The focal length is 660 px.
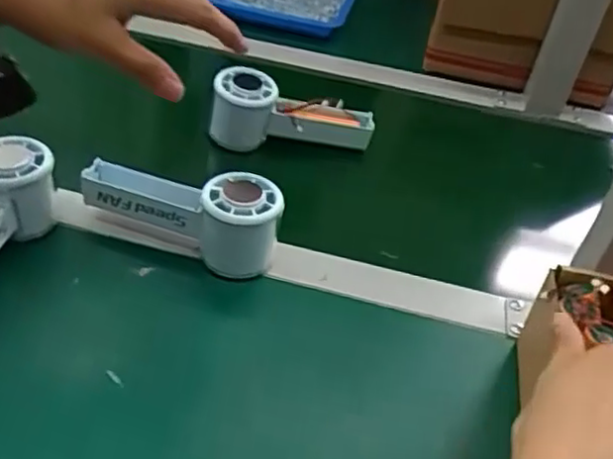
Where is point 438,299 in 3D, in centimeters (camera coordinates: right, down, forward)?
(9.6, 5.1, 49.0)

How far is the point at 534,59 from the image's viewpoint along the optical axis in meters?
0.750

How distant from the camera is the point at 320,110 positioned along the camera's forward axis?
0.622 metres

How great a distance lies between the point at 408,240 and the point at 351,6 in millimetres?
318

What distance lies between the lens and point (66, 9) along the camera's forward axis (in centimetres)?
33.0

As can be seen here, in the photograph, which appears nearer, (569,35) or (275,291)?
(275,291)

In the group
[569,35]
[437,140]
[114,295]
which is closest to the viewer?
[114,295]

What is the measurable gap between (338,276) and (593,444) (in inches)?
9.19

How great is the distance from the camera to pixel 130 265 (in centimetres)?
48.1

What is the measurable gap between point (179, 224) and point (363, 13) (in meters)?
0.478

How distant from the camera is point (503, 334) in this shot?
0.475 m

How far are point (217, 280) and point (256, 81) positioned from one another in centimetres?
20.5

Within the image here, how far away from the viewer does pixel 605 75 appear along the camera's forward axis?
2.428 ft

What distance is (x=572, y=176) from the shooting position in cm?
76.2

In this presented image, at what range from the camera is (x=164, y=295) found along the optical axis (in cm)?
46.4

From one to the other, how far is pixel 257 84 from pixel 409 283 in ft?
0.748

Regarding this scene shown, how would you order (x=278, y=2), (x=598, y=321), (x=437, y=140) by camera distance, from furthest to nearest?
1. (x=278, y=2)
2. (x=437, y=140)
3. (x=598, y=321)

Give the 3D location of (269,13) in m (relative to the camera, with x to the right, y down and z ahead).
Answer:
(-0.046, -0.269, 0.819)

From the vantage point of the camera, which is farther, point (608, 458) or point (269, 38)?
point (269, 38)

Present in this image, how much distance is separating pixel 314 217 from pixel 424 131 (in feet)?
0.674

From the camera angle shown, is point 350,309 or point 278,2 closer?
point 350,309

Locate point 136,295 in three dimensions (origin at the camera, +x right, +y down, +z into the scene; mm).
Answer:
(-121, 47, 462)

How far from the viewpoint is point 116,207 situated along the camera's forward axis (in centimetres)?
49.2
